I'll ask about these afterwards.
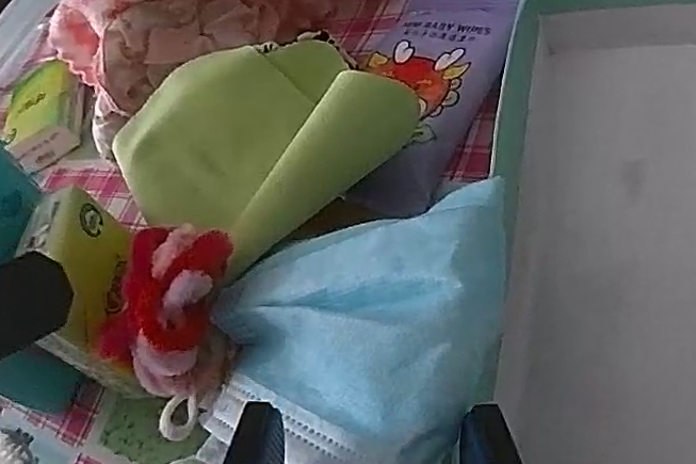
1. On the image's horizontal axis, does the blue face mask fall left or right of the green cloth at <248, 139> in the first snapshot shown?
Right.
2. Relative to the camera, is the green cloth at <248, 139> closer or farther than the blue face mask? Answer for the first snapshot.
Farther.
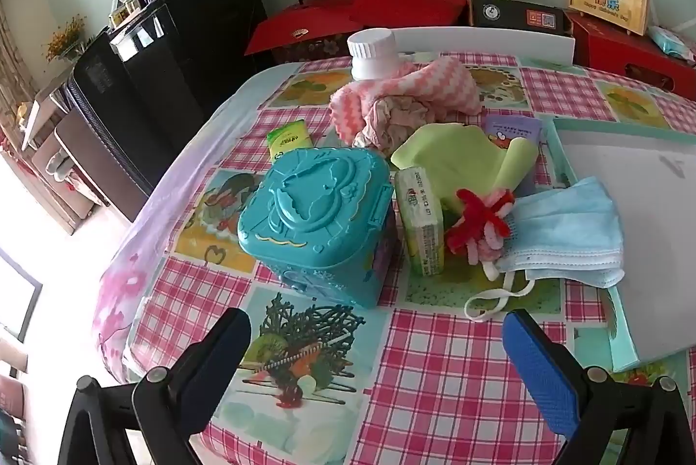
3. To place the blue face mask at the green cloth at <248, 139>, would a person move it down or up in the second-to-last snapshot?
Up.
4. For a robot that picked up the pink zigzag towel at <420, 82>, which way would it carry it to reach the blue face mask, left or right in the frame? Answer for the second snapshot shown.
Right.
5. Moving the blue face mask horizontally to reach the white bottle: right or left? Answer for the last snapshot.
Left.
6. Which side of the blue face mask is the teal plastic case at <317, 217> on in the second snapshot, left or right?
Left.
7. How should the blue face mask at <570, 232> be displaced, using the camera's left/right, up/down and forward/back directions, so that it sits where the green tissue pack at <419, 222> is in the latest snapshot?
94 millimeters left, 6 millimeters up and 8 millimeters forward.
